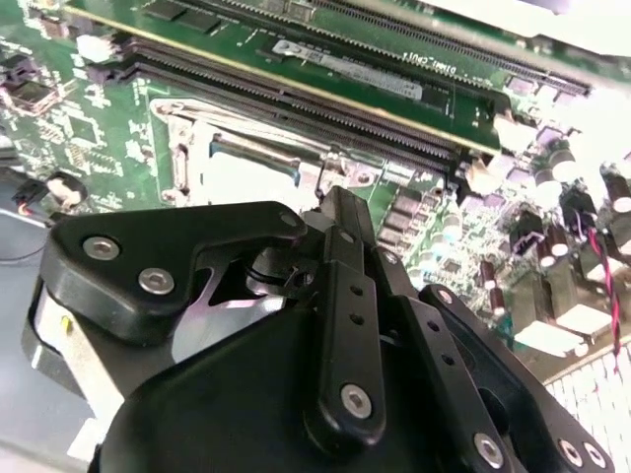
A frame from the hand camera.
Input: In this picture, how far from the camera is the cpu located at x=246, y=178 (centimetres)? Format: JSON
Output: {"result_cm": 17.8}
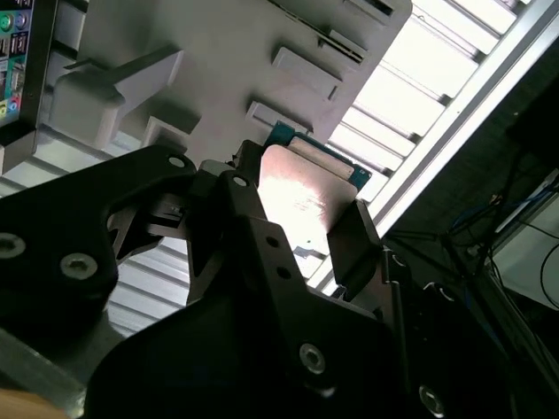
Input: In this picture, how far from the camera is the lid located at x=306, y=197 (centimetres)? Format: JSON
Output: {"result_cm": 14.4}
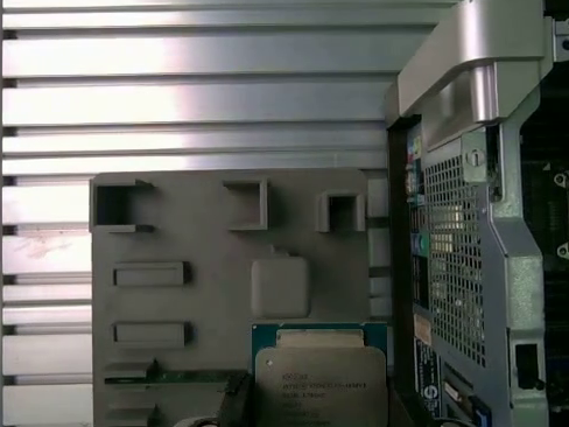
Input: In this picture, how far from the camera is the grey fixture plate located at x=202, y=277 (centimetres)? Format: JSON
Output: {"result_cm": 36.5}
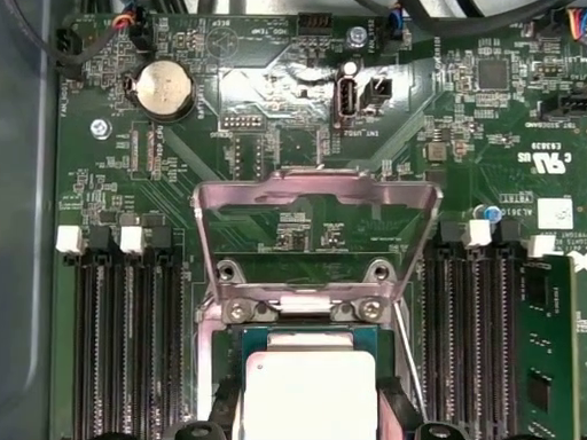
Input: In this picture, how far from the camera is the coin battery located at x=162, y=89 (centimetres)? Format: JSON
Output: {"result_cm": 15.9}
